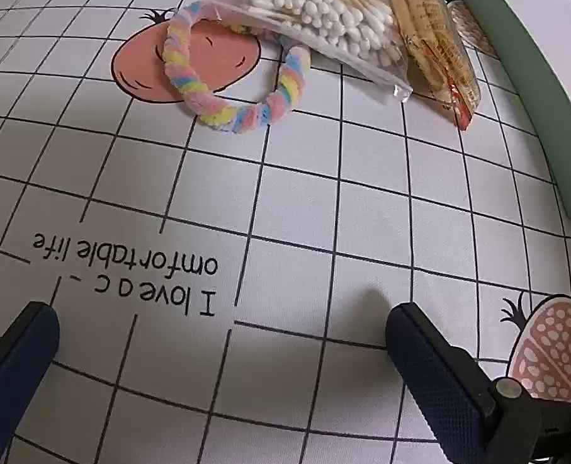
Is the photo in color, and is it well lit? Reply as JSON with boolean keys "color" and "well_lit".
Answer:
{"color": true, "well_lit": true}
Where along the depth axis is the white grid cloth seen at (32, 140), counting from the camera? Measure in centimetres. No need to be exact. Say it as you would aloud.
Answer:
thirteen centimetres
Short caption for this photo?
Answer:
Open gripper above a fruit-print grid tablecloth
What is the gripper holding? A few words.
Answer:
Nothing, it's empty
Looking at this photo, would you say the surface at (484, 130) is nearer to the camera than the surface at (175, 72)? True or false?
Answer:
false
